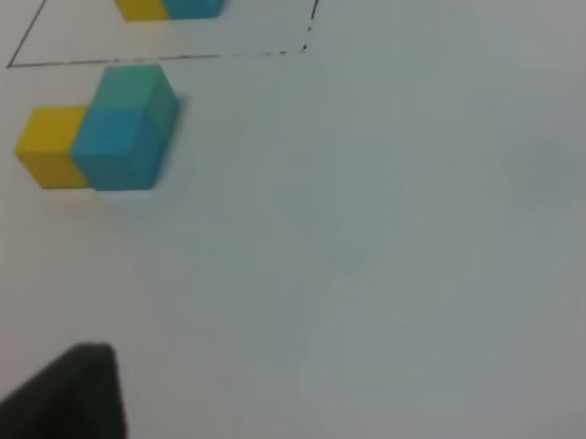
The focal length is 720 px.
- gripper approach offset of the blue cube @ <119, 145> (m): 0.35
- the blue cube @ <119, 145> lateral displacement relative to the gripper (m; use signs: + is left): +0.14
